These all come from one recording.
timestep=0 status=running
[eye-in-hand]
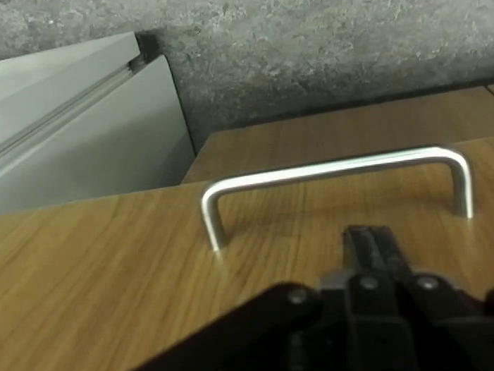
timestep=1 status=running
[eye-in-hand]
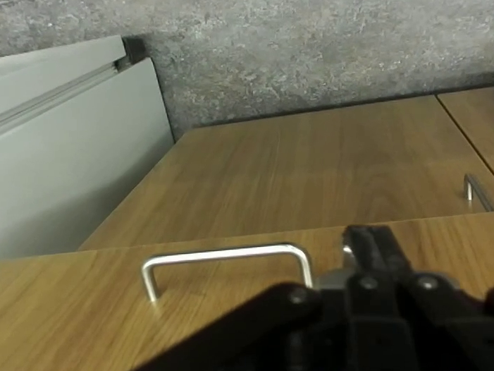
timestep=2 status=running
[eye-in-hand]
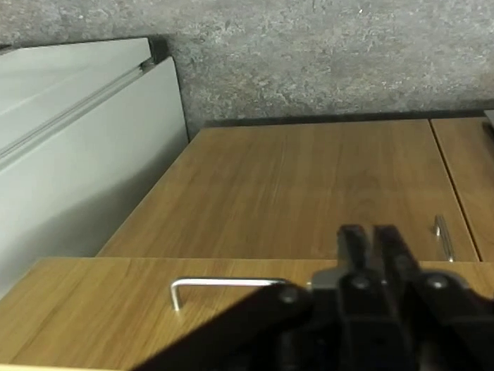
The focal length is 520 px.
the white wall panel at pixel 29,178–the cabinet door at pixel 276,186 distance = 13.3 inches
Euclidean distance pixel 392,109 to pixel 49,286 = 32.5 inches
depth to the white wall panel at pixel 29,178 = 25.6 inches
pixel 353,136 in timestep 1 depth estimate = 30.0 inches
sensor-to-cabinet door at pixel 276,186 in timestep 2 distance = 30.6 inches
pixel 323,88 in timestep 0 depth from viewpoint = 37.8 inches
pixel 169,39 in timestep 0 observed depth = 38.4 inches
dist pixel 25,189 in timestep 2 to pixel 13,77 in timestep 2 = 10.0 inches
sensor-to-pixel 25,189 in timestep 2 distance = 25.2 inches
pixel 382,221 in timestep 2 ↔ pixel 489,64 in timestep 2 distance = 22.2 inches
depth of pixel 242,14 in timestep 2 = 42.9 inches
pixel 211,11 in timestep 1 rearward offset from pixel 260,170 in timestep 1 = 12.6 inches
